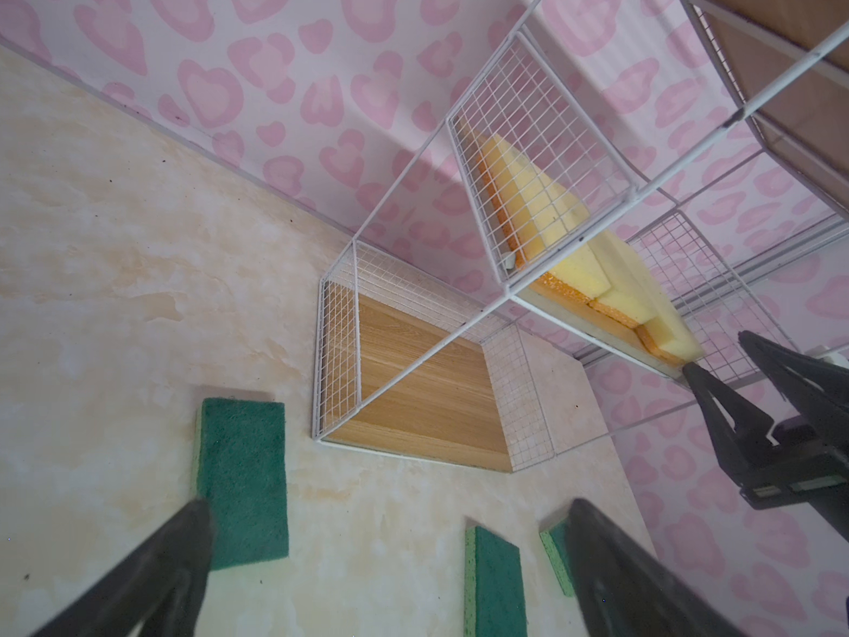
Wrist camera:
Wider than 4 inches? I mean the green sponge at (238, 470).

no

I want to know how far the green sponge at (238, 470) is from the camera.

28.4 centimetres

